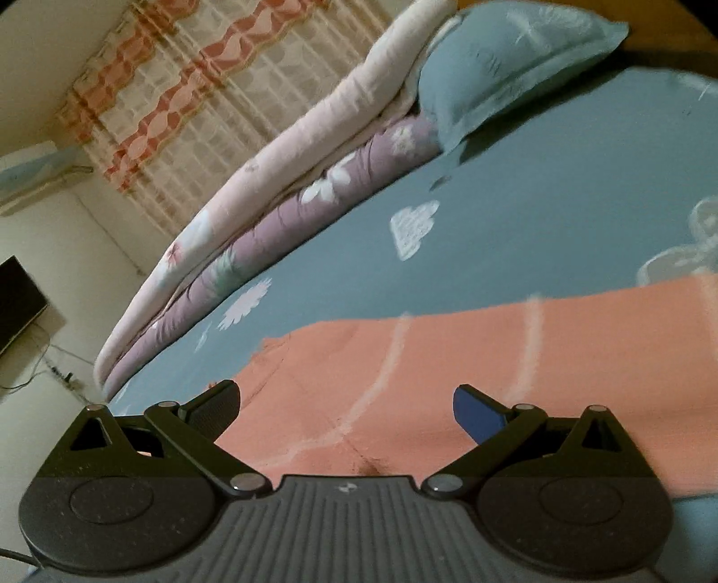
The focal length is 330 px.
Q1. What depth does the camera see the spot at pixel [68, 241] at, in millimeters?
A1. ~1782 millimeters

Q2. What depth does the camera see the spot at pixel [339, 468] at, in millimeters?
A2. ~180 millimeters

Q3. What depth does the camera see the spot at pixel [264, 389] at, in millimeters?
A3. ~314 millimeters

Q4. What depth does the camera see the spot at pixel [310, 338] at, in millimeters?
A4. ~321 millimeters

Q5. What depth does the camera see the spot at pixel [262, 48] at, in millimeters?
A5. ~1602 millimeters

Q6. What depth does the camera see the spot at pixel [141, 232] at, in millimeters?
A6. ~2350 millimeters

